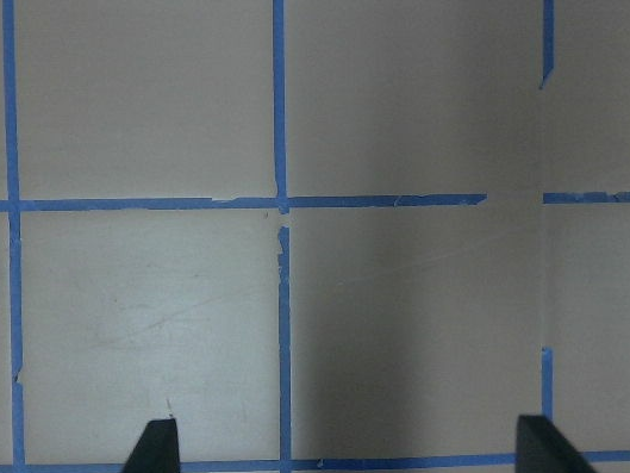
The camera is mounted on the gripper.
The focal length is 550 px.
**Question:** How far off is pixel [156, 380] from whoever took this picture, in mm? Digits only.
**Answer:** 494

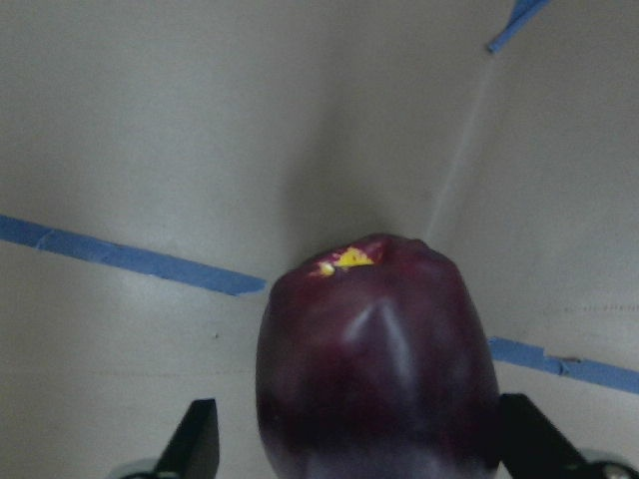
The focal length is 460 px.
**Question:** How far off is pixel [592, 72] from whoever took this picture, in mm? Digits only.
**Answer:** 142

